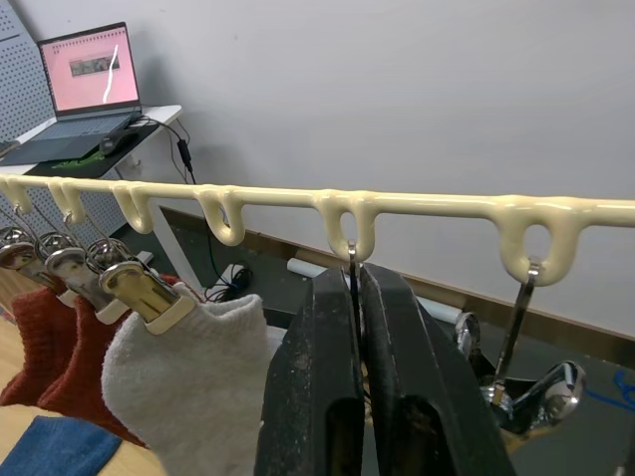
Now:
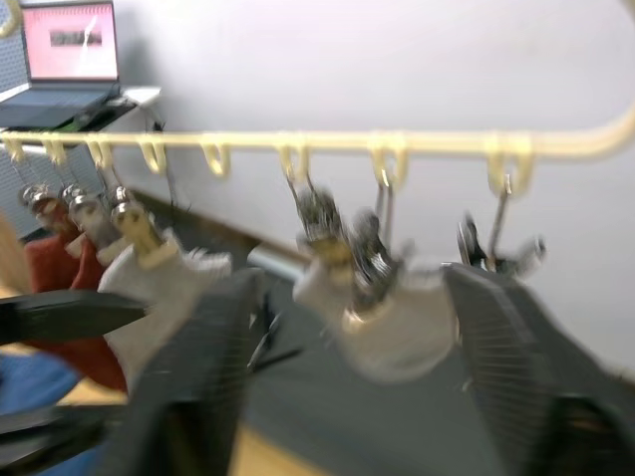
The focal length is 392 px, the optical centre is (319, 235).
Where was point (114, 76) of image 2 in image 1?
[134, 98]
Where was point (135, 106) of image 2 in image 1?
[158, 125]
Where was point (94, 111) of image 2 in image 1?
[117, 136]
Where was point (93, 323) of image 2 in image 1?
moved
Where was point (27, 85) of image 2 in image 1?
[54, 118]
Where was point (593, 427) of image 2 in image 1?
on the gripper
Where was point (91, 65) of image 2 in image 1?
[111, 90]
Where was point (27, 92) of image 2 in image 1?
[55, 125]
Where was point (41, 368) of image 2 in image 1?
[76, 435]
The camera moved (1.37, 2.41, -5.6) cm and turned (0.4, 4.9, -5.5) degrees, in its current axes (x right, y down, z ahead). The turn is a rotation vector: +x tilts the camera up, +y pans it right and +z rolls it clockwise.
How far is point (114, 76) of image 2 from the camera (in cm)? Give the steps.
In image 1: (134, 98)
Lens distortion: small
With the camera's turn undone = (134, 98) rotated by (-0.4, -4.9, 5.5) degrees = (107, 76)
Parallax in x = 107 − 114 = -7 px, too small to triangulate
Depth ≈ 108.0 cm
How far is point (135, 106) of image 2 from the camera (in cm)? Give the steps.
In image 1: (158, 125)
Lens distortion: small
With the camera's turn undone = (158, 125) rotated by (-0.4, -4.9, 5.5) degrees = (130, 107)
Parallax in x = 130 − 135 = -5 px, too small to triangulate
Depth ≈ 100.3 cm
